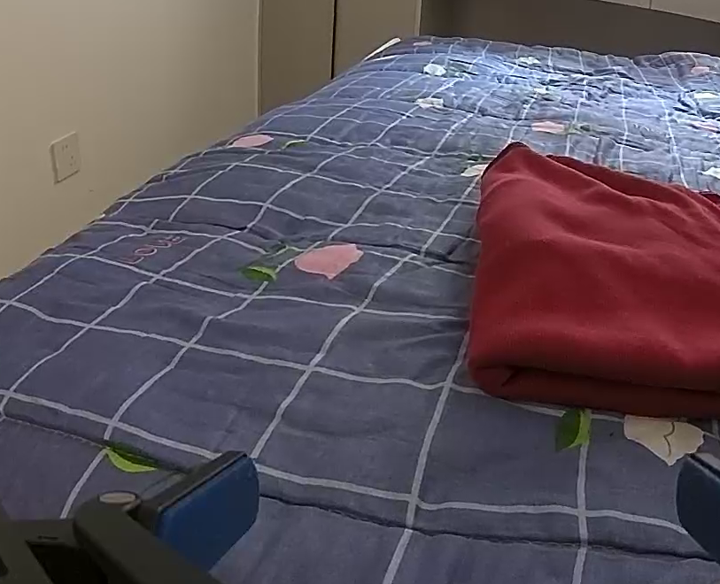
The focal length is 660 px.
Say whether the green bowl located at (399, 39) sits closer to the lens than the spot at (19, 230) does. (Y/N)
not in this picture
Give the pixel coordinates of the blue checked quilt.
(250, 325)
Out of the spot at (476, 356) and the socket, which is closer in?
the spot at (476, 356)
